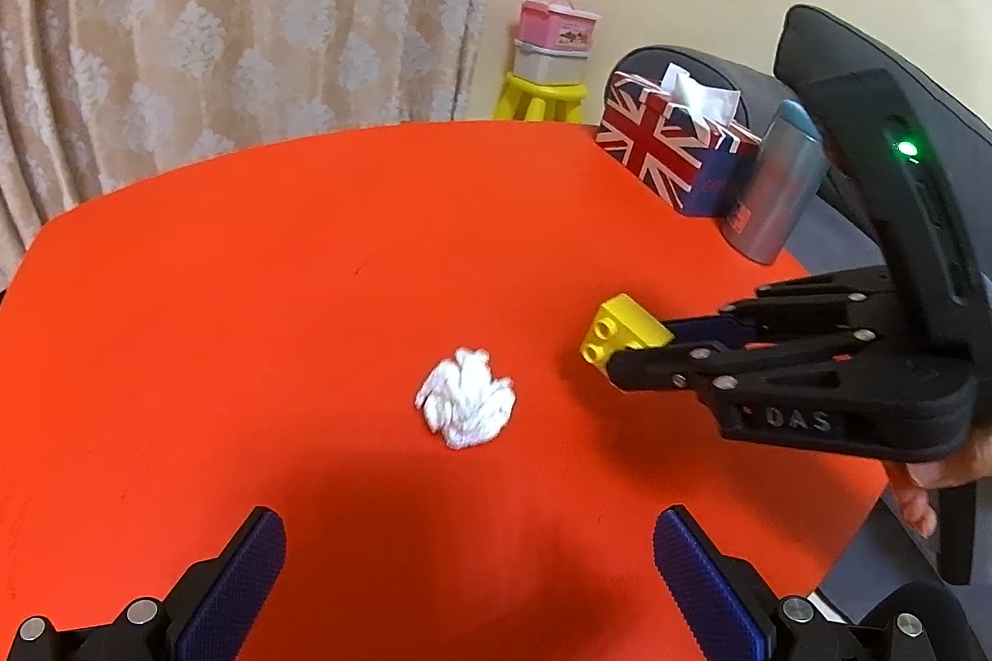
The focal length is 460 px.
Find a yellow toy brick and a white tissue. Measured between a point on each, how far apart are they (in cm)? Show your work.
Yellow toy brick: pixel (619, 326), depth ≈ 19.2 cm
White tissue: pixel (466, 406), depth ≈ 19.4 cm
Difference across the image ≈ 7.5 cm
Depth difference = 19.4 - 19.2 = 0.2 cm
Total distance = sqrt(difference across the image^2 + depth difference^2) = sqrt(7.5^2 + 0.2^2) = 7.5 cm
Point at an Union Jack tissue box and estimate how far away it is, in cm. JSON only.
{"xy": [694, 161], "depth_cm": 35.2}
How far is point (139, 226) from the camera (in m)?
0.287
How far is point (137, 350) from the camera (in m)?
0.217
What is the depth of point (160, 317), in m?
0.234
